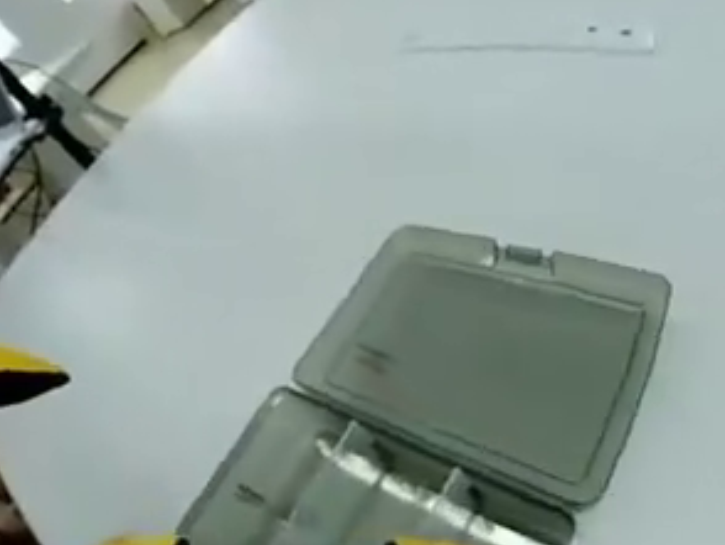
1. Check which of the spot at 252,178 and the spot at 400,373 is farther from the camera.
the spot at 252,178
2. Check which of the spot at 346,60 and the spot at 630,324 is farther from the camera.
the spot at 346,60
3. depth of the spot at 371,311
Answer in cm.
28.5 cm
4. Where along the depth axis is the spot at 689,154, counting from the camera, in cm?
29.0 cm
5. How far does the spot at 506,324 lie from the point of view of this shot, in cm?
25.0 cm
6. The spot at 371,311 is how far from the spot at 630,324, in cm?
13.7 cm
